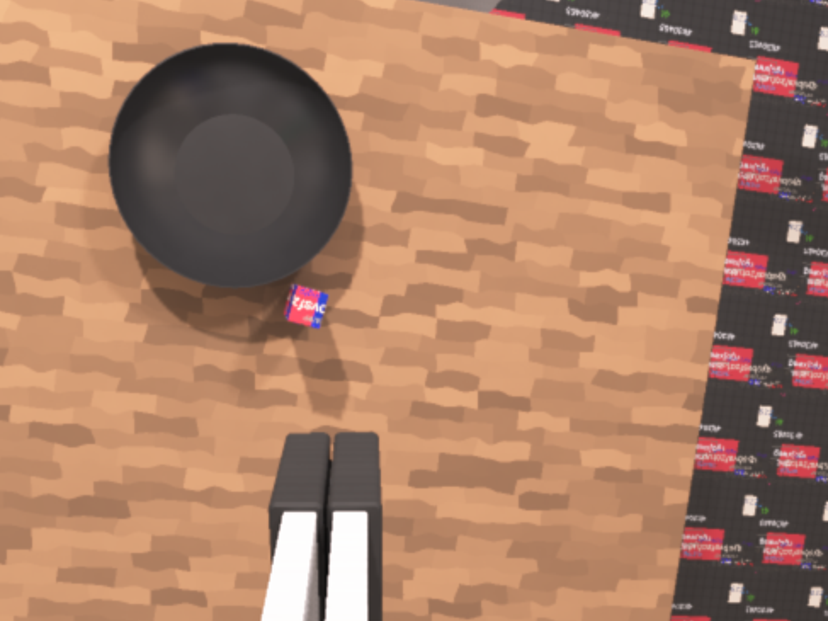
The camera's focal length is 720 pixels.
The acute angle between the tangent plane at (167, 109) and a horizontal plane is 42°.
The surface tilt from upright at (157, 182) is 52°.
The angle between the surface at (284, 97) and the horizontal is 43°.
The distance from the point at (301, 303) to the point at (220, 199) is 107mm.
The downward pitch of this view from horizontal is 77°.
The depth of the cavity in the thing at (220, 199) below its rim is 37mm.
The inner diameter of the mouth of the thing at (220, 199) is 146mm.
